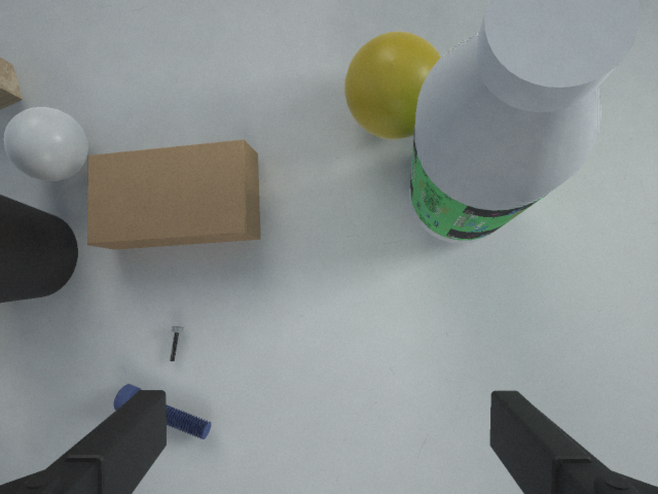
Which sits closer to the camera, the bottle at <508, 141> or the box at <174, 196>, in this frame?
the bottle
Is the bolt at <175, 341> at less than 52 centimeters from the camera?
yep
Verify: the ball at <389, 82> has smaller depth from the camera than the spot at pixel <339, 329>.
yep
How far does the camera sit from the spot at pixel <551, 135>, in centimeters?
12.0 centimeters
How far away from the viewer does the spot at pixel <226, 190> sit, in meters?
0.254 meters
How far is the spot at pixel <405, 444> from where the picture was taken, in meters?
0.253 meters
